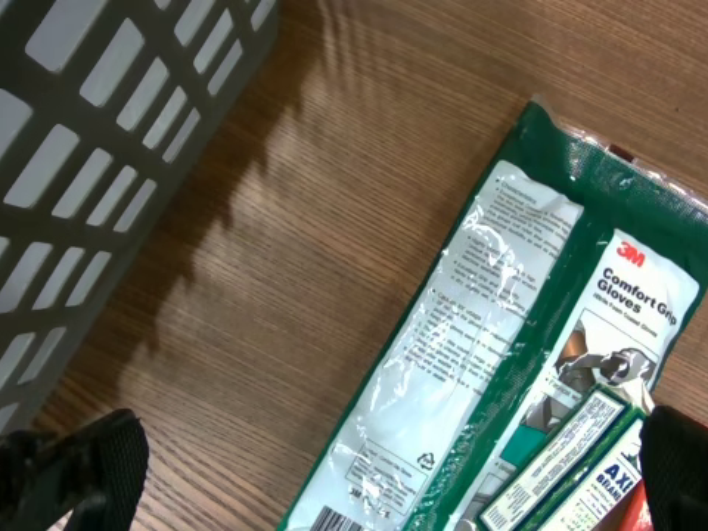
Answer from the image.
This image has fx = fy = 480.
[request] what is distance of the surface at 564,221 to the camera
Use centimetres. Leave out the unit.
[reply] 23.8
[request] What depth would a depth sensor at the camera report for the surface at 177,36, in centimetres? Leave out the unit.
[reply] 17.6
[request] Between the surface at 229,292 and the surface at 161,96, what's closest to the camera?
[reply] surface at 161,96
